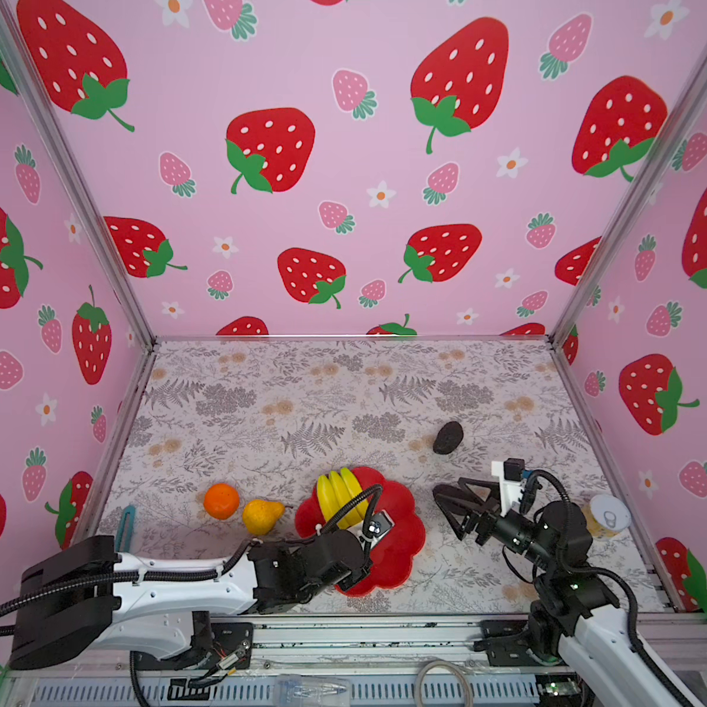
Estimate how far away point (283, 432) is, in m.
1.043
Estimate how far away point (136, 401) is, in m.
1.140
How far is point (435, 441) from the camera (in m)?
0.992
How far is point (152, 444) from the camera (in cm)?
102.9
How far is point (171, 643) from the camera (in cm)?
60.4
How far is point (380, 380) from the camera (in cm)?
115.2
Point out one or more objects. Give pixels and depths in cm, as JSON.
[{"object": "orange tangerine", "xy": [221, 501], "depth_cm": 87.1}, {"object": "dark avocado", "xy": [449, 436], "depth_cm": 99.5}, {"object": "aluminium base rail", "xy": [253, 660], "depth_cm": 74.5}]
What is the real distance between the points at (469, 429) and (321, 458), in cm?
37.1
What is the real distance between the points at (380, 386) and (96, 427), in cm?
70.3
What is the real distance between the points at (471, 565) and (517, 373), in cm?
55.1
